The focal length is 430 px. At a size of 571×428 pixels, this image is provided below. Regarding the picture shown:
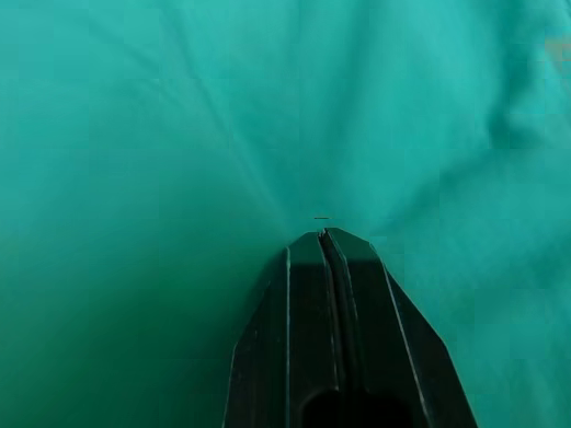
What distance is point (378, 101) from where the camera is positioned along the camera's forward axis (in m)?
0.11

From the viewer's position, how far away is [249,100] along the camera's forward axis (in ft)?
0.34

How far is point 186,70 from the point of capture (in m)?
0.10

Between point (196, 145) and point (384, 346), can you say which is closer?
point (384, 346)

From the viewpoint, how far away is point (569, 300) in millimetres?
91

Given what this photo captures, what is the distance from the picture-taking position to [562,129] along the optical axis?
0.348 ft

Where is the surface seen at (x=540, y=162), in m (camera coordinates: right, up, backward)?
(0.064, 0.013, -0.103)

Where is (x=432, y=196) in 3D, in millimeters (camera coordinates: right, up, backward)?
(35, 4, -101)

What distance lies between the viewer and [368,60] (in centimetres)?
10.8

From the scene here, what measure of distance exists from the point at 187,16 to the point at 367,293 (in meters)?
0.08

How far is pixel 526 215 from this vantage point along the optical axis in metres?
0.10

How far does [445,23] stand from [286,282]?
87mm

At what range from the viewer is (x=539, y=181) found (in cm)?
10.1

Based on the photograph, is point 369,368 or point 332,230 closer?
point 369,368

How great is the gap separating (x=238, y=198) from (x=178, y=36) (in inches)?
1.77

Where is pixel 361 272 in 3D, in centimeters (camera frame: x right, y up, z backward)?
(1.3, -1.0, -7.2)

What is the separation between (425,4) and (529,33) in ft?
0.10

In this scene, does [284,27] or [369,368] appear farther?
[284,27]

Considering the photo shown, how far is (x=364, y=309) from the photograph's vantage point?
0.07m

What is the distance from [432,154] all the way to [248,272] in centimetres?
5.3
